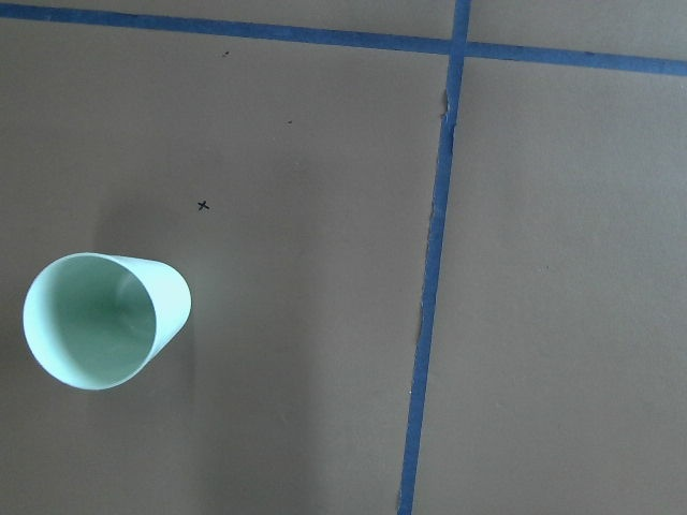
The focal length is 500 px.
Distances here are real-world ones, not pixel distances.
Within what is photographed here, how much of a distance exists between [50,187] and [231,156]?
13.2cm

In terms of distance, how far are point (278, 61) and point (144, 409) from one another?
0.266m

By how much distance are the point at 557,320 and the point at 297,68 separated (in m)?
0.252

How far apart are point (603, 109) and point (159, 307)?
0.315 m

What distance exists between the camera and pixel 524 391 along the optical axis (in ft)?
1.152

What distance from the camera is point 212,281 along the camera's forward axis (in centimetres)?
35.4

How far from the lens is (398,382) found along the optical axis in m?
0.354

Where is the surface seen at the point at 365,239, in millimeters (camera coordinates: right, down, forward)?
(15, -11, 348)

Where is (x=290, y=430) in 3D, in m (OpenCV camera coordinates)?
(-0.039, 0.126, 0.358)

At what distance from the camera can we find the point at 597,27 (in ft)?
1.100

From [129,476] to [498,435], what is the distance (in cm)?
27.0

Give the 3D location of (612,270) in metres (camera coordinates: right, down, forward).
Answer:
(0.186, 0.010, 0.344)

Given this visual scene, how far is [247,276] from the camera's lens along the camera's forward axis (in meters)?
0.353

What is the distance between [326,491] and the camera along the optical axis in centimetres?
36.0

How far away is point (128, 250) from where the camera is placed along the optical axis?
0.355 metres

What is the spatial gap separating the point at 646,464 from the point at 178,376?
34.0 centimetres

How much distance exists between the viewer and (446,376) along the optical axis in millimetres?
352

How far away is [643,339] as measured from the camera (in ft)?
1.136
